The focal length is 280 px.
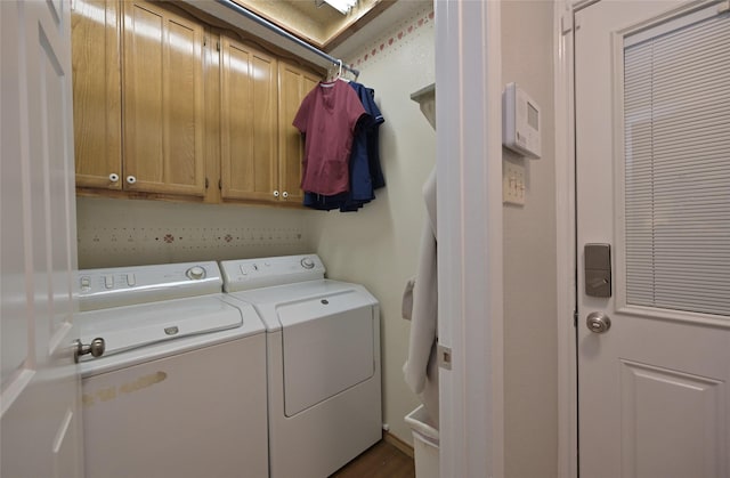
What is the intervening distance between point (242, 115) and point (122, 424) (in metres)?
1.61

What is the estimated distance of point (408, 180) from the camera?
68.5 inches

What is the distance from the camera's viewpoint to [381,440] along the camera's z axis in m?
1.83

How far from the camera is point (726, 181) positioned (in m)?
0.85

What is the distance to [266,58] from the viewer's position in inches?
72.9

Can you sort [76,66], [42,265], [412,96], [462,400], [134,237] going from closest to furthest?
1. [42,265]
2. [462,400]
3. [412,96]
4. [76,66]
5. [134,237]

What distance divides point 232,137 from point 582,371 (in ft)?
6.88

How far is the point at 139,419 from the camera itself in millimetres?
996

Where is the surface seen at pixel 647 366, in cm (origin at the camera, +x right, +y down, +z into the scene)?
(97, 44, 97)

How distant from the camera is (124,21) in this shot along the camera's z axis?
1359 millimetres

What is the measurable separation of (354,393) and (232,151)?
163 cm

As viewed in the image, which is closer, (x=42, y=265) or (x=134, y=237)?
(x=42, y=265)

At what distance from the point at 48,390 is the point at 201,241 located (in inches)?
60.3

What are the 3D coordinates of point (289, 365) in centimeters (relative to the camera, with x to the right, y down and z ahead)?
(-37, 61, 136)

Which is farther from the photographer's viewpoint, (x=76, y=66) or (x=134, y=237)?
(x=134, y=237)

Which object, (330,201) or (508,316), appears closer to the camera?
(508,316)

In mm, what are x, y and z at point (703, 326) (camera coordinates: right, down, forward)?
(1065, 276, 888)

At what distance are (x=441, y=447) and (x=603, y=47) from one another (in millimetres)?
1442

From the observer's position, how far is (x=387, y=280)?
6.09 feet

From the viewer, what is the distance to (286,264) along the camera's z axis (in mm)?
2029

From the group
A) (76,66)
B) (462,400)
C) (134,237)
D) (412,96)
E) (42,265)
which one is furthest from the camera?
(134,237)

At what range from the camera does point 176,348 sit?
107 cm

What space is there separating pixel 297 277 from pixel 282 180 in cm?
69
